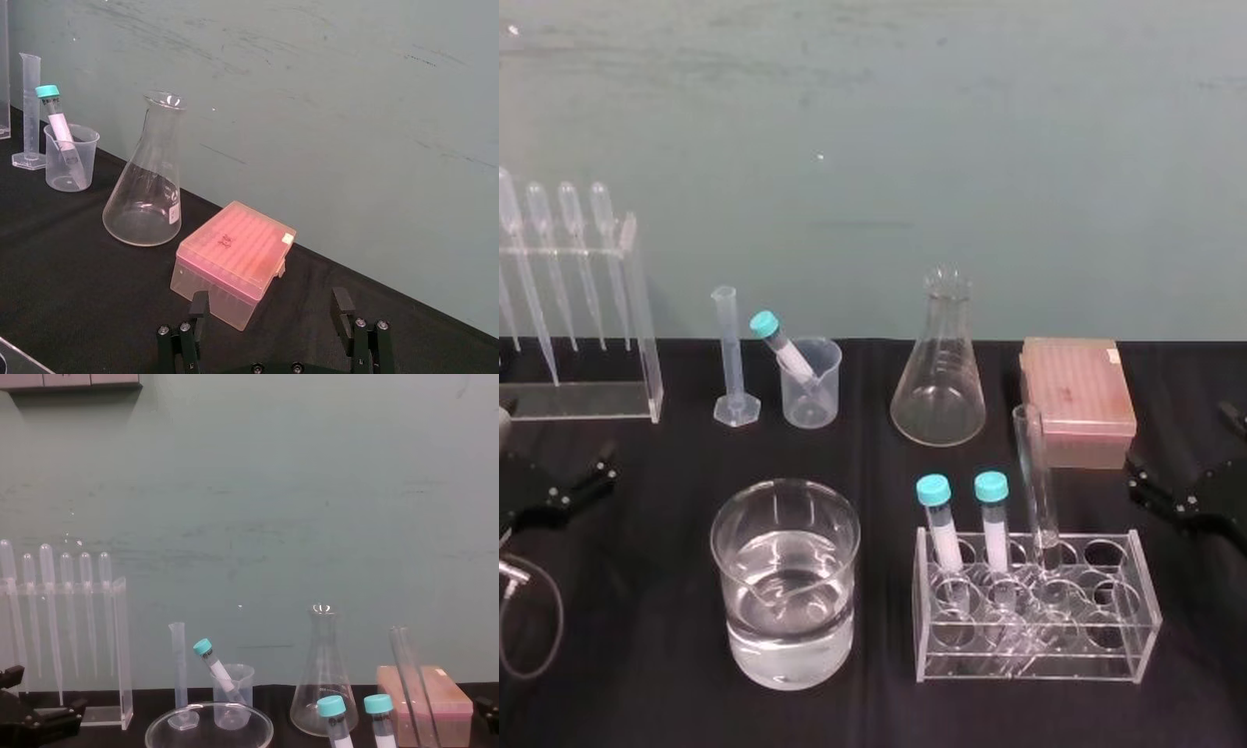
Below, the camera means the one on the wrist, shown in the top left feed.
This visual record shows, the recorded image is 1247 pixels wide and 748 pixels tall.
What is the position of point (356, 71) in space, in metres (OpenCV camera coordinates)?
(0.184, -0.213, 0.541)

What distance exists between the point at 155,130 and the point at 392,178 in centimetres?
46.0

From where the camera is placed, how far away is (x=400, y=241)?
1.984 feet

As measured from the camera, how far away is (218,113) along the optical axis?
658 mm

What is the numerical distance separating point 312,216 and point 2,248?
20.55 inches

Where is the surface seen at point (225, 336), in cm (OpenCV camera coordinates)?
(-2.3, 12.4, 26.2)

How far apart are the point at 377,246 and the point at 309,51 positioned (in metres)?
0.406

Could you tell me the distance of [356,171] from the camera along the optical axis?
23.42 inches

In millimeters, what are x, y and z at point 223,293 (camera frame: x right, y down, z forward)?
(-24, 86, 259)

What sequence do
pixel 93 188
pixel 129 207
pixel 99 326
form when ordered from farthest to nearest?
1. pixel 93 188
2. pixel 129 207
3. pixel 99 326

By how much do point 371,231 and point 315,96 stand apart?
0.293 metres

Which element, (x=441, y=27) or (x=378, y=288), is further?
(x=441, y=27)

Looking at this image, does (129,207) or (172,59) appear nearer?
(129,207)

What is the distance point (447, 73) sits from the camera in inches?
19.52

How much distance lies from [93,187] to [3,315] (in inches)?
7.48

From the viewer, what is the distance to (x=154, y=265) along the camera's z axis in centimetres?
30.4

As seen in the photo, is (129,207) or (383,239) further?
(383,239)

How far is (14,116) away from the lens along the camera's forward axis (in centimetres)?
47.6

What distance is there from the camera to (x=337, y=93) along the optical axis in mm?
563

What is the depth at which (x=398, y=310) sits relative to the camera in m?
0.367

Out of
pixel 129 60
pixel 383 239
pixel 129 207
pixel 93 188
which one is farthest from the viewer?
pixel 129 60

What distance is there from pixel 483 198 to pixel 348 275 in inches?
12.94

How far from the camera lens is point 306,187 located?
0.641 m
